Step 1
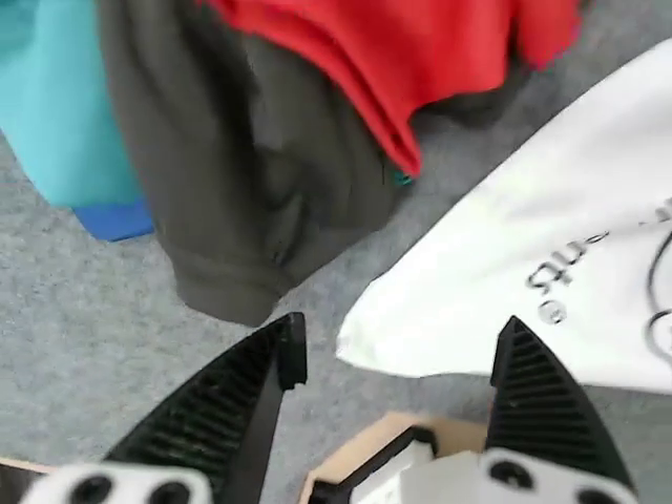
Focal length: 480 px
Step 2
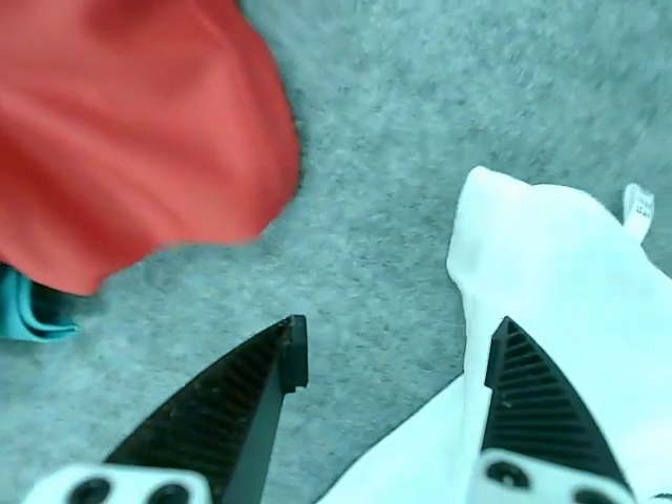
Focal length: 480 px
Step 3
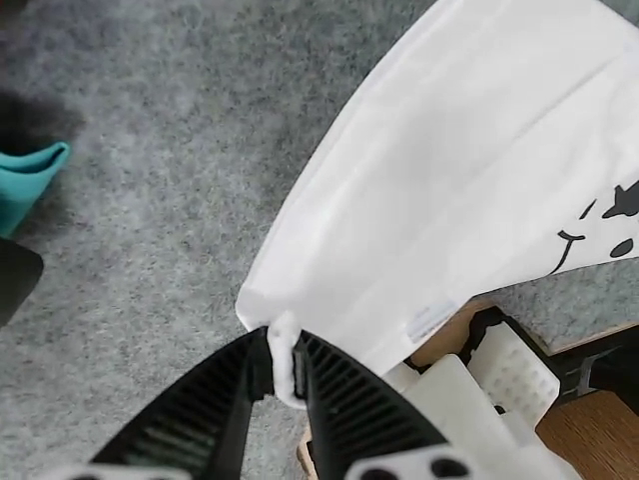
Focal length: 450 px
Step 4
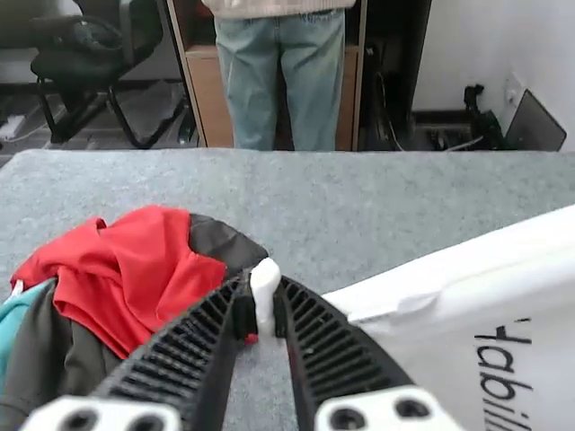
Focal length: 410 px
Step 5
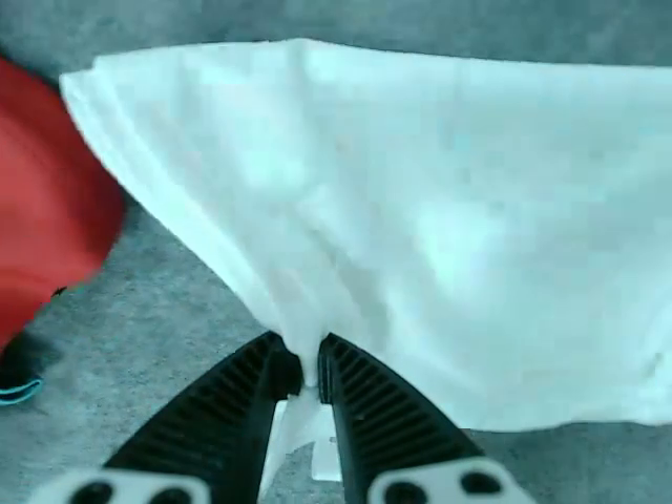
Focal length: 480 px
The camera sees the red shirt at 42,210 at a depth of 14.0 cm.
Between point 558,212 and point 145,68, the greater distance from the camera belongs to point 558,212.
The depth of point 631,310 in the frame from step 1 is 23.2 cm.
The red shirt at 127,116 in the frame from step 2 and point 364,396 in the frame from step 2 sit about 13.2 cm from each other.
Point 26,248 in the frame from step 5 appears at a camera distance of 14.3 cm.
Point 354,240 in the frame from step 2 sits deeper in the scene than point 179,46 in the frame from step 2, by 4.3 cm.
